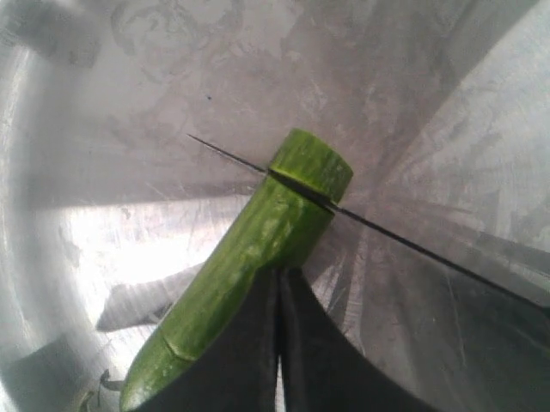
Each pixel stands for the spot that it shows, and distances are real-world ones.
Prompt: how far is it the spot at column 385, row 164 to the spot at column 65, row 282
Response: 11.8 centimetres

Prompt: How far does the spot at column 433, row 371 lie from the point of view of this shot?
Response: 14.8 centimetres

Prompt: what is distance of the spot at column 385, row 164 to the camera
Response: 15.0 centimetres

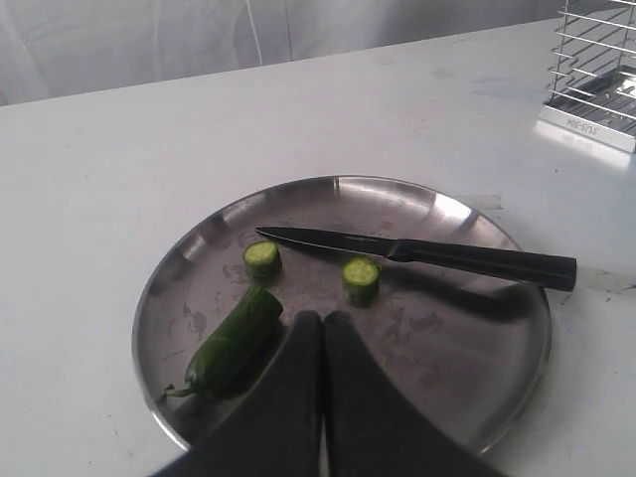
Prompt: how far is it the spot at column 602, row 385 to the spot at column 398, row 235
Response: 16.3 centimetres

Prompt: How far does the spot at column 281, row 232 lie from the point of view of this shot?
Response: 39.1 centimetres

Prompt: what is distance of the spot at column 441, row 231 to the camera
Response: 37.4 centimetres

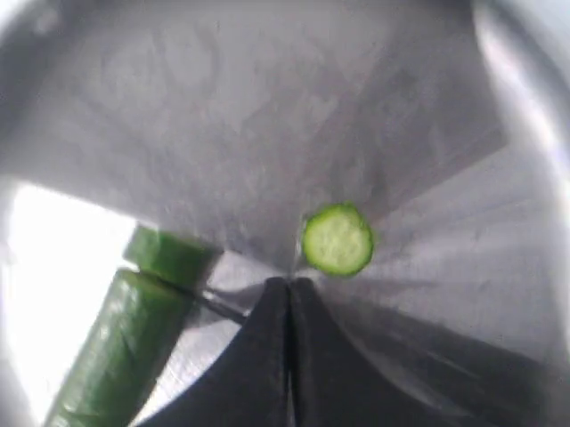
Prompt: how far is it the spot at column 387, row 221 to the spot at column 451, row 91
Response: 6.4 centimetres

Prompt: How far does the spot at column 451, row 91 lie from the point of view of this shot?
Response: 19.1 centimetres

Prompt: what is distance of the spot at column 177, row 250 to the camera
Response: 17.5 centimetres

